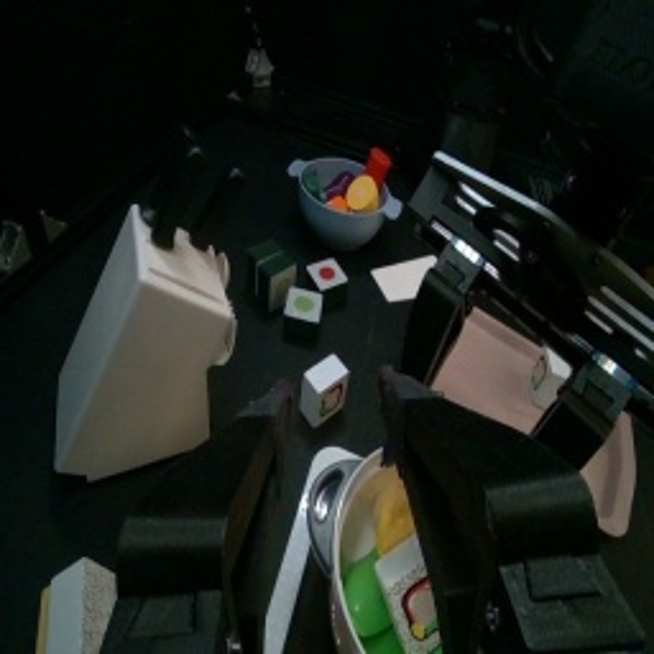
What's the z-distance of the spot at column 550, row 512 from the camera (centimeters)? Approx. 5.8 cm.
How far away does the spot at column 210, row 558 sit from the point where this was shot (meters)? Approx. 0.057 m.
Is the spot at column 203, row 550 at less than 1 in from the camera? No.
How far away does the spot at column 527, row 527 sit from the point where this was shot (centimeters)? Approx. 5.8 cm.
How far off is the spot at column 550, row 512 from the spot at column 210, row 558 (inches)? Approx. 2.0 in.
